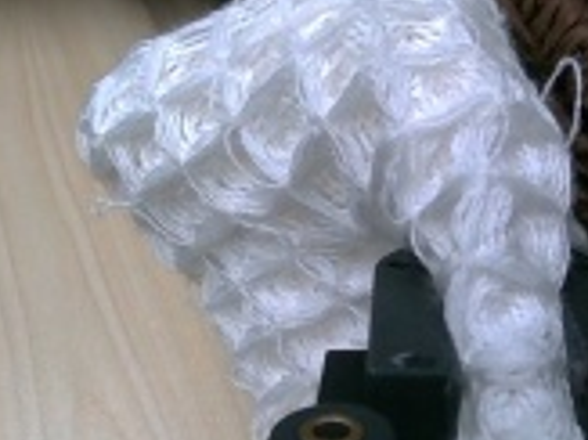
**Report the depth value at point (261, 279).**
0.12 m

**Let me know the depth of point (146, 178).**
0.11 m

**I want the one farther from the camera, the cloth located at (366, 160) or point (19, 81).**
Point (19, 81)

